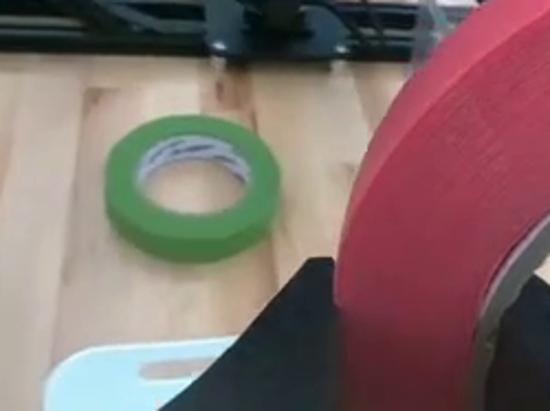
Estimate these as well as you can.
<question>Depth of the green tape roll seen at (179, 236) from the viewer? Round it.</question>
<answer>46 centimetres</answer>
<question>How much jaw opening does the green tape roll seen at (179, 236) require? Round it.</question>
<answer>12 centimetres</answer>
